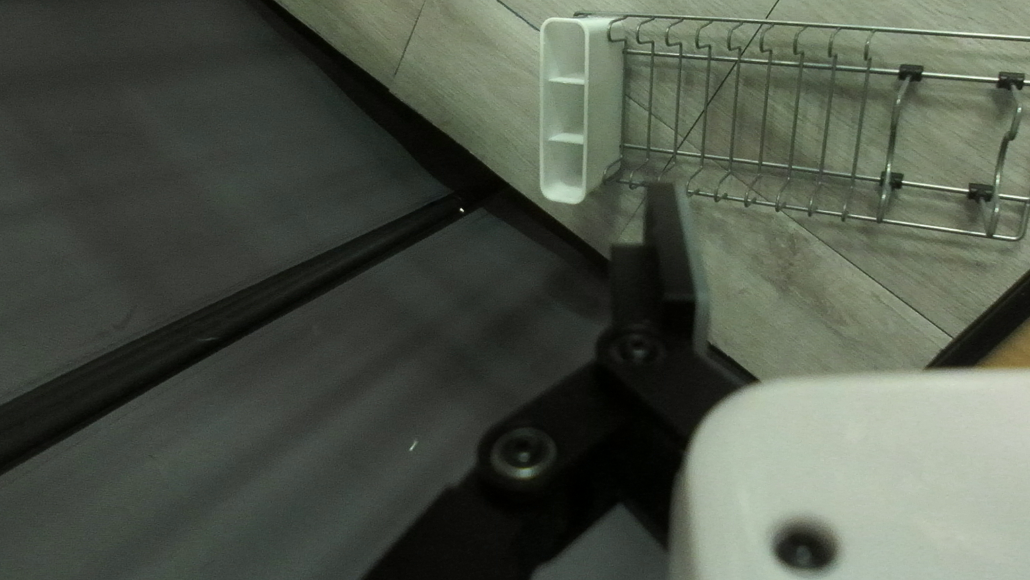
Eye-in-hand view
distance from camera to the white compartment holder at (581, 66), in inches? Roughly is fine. ~24 inches.
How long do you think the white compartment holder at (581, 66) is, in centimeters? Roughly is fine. ~16 centimeters.
